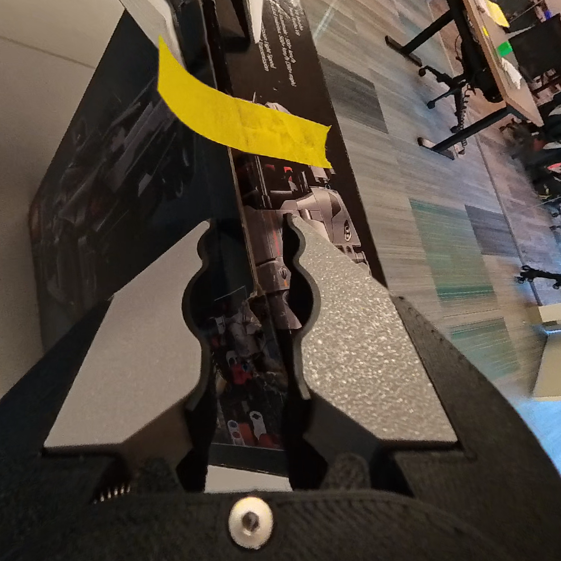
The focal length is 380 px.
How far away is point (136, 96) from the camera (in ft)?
0.674

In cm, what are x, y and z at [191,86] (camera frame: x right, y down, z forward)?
(-3.6, -7.7, 14.4)

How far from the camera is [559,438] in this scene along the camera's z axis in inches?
125.78

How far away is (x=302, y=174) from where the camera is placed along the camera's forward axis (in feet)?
0.544

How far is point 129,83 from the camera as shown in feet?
0.695

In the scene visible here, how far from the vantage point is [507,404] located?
0.075m

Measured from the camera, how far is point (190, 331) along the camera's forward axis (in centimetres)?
8.6

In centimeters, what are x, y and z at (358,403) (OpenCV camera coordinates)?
(1.4, 2.2, 7.3)

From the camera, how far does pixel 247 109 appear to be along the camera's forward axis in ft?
0.505

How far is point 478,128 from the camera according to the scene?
9.909 ft

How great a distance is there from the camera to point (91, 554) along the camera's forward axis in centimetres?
4.8

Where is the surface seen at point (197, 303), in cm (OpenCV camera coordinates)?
(-2.4, 0.5, 10.4)
